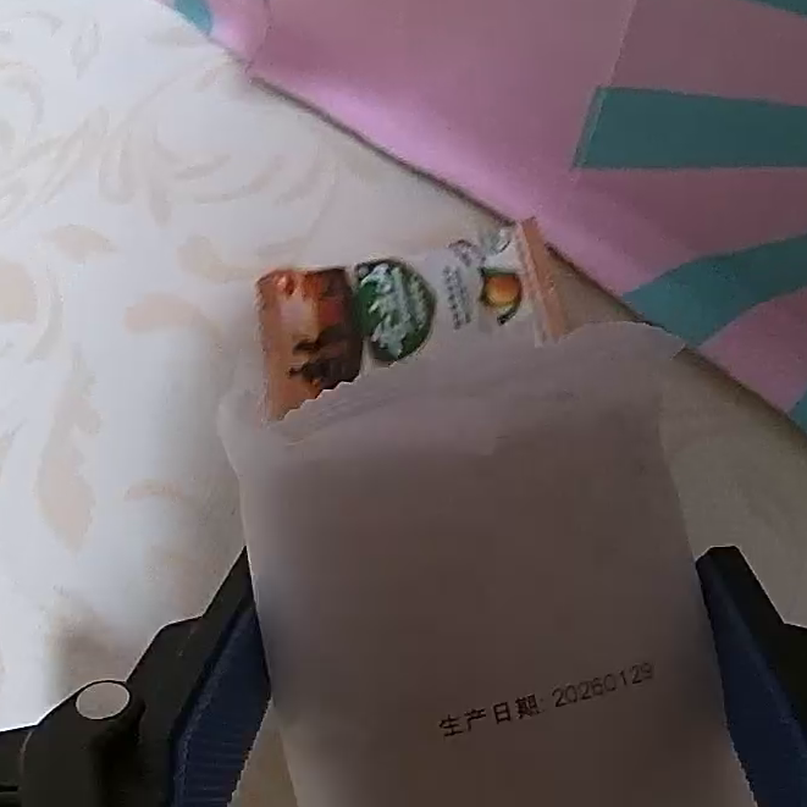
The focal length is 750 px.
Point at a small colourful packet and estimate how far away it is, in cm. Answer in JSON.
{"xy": [329, 326], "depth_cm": 13.5}
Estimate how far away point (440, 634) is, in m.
0.09
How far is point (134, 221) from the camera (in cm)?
14.5
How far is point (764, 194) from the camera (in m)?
0.11
